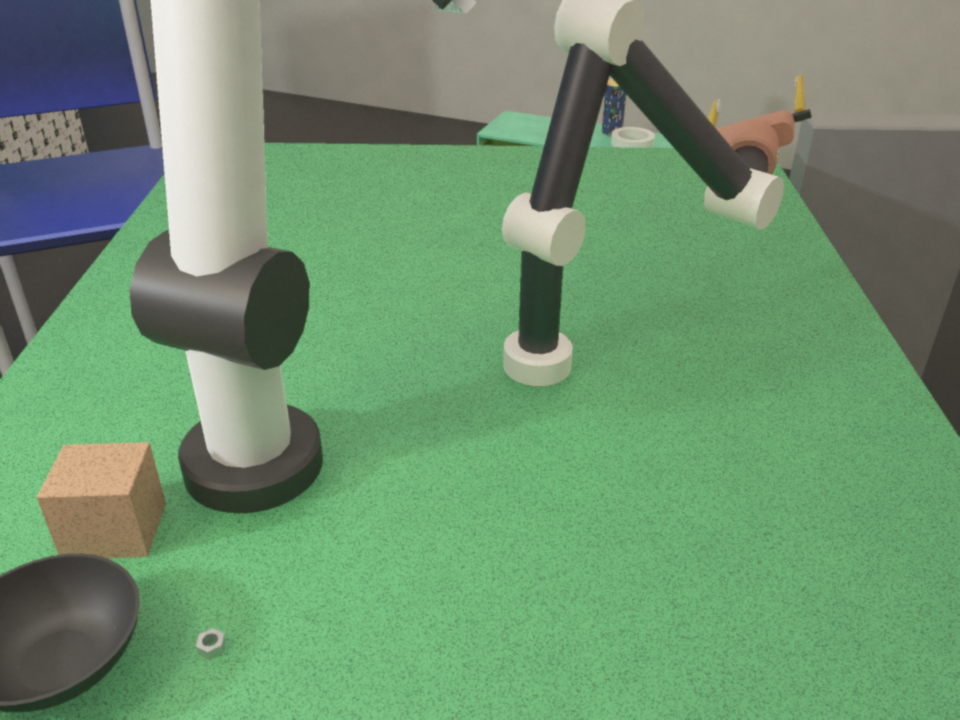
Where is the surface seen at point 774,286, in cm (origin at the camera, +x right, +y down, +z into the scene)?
(38.3, -9.6, 115.7)

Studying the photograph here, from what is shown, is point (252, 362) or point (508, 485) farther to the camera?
point (508, 485)

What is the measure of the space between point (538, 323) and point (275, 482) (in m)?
0.321

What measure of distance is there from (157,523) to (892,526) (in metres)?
0.660

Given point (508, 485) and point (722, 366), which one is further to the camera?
point (722, 366)

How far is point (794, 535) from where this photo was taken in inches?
31.13

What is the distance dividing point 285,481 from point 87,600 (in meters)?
0.186

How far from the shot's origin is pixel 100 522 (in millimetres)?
740

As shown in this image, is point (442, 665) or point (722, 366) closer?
point (442, 665)

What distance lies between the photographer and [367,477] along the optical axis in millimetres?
852

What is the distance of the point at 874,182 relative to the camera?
1.579m

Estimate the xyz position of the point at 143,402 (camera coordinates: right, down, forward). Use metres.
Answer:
(-0.359, 0.045, 0.948)

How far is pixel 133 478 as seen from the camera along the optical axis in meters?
0.740

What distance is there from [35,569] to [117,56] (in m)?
1.535

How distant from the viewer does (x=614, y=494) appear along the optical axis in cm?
83.3

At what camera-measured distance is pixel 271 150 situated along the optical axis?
1.541 metres

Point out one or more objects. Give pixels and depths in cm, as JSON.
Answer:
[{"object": "box", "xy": [103, 500], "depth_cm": 72.7}]

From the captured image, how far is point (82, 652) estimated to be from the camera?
68.1 cm
